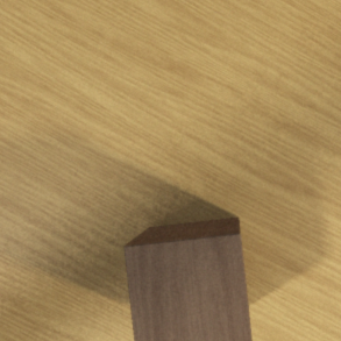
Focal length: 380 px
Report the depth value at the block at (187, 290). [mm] Roughly 172 millimeters from the viewpoint.
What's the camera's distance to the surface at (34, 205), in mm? Around 238 millimeters.
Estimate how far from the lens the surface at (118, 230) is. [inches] Somewhere near 9.1 inches.
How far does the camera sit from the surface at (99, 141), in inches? It's about 9.1 inches away.
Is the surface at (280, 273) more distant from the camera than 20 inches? no
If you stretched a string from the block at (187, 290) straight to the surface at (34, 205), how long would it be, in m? roughly 0.112 meters
